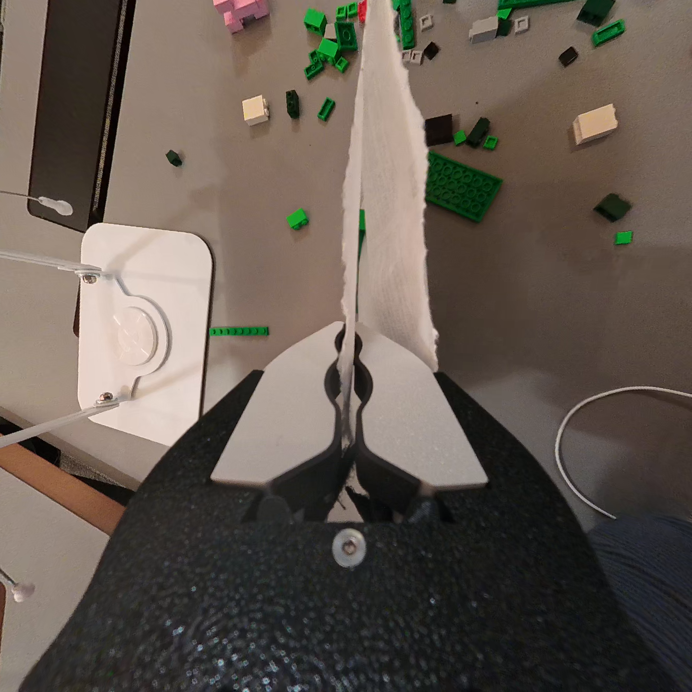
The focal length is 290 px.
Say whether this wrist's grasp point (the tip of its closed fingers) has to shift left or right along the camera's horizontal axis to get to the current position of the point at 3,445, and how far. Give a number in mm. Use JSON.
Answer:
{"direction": "left", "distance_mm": 260}

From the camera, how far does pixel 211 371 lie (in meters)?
0.302

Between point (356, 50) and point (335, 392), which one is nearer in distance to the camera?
point (335, 392)

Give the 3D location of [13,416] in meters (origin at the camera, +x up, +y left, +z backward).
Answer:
(-0.093, 0.441, -0.385)

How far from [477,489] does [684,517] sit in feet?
0.911

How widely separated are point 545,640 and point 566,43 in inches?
12.66

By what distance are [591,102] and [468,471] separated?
277mm

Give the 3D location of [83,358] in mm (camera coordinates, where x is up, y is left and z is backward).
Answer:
(-15, 305, -338)

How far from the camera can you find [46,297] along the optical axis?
348 mm

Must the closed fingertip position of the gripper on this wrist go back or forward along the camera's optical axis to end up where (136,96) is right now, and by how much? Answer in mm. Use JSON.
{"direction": "forward", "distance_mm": 145}

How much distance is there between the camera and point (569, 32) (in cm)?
19.9

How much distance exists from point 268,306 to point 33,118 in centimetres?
35.4

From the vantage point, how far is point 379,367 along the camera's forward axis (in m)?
0.098

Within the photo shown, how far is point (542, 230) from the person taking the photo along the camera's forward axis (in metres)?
0.215

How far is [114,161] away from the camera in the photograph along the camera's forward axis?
303mm

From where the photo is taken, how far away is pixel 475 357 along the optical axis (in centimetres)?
23.6

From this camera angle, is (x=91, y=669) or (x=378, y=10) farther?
(x=378, y=10)

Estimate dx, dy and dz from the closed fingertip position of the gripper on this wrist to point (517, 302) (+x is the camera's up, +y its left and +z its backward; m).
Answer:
(0.025, -0.132, -0.080)

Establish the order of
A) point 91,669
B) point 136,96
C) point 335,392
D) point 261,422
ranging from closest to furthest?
point 91,669, point 261,422, point 335,392, point 136,96

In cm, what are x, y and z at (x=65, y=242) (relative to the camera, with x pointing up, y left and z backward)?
(11.8, 32.2, -33.3)

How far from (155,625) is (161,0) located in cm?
45.4

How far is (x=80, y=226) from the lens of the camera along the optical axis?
32.4cm

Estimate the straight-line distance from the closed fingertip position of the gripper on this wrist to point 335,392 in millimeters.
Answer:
48

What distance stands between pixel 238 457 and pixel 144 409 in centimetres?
32.7

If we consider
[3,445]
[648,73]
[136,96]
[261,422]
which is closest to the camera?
[261,422]

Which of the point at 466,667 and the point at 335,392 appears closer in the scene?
the point at 466,667

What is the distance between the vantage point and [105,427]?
34.6 centimetres
